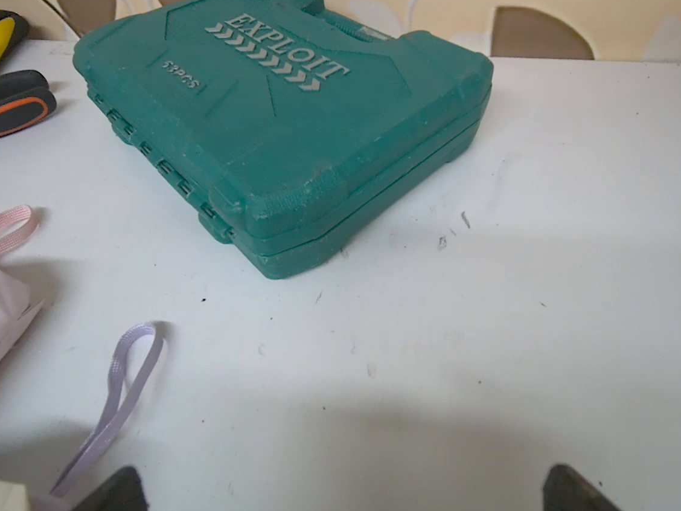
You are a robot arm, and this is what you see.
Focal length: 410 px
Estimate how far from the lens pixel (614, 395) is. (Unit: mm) 177 mm
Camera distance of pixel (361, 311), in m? 0.207 m
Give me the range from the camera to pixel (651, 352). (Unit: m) 0.189 m
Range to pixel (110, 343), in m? 0.201 m
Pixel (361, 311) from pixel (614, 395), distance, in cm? 11.7 cm
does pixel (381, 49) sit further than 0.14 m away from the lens yep
